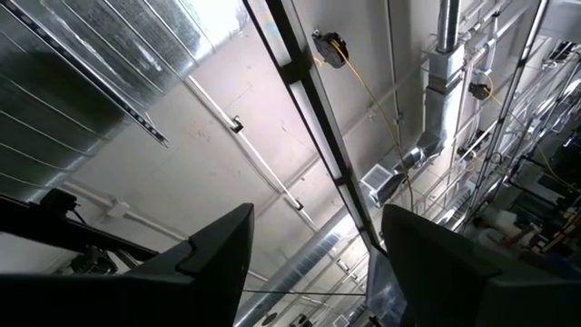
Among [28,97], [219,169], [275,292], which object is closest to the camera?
[28,97]

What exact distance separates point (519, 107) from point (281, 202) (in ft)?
15.13

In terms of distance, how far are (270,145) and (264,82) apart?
635 mm

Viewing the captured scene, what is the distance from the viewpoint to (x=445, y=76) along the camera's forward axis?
3.47m

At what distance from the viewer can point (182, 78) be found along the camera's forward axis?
151.2cm

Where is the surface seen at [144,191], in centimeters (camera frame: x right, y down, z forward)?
(-115.4, 20.7, 233.3)

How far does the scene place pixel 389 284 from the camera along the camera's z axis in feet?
4.15

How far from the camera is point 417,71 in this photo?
358.2 centimetres

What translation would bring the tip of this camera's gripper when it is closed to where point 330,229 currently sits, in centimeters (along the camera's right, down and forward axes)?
(45.9, 72.9, 333.0)

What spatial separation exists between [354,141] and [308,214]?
3.554 ft

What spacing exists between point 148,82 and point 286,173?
1953 millimetres

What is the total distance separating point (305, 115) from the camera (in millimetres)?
1810

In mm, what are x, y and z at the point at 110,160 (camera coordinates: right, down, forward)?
(-1263, -33, 2060)

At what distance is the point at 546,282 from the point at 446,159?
5.84 metres

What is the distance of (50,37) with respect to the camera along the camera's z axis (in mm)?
1036

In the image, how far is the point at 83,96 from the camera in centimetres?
124.8

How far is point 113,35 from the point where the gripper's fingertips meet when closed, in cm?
141.1

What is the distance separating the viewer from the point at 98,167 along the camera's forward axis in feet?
6.69

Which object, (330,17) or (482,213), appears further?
(482,213)

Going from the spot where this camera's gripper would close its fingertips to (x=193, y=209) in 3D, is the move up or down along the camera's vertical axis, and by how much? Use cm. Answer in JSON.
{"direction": "down", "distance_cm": 38.9}

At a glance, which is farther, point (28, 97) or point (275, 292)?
point (275, 292)

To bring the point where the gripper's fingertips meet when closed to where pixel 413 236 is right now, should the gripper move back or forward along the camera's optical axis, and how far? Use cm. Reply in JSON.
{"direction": "back", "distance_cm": 2.6}

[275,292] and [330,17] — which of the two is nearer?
[330,17]

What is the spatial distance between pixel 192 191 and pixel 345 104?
69.96 inches

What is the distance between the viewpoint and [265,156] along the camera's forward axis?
9.484 ft

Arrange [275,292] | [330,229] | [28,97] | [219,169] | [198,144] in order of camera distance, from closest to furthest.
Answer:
[28,97]
[198,144]
[219,169]
[275,292]
[330,229]

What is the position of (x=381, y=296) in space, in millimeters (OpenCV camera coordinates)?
(445, 641, 1434)
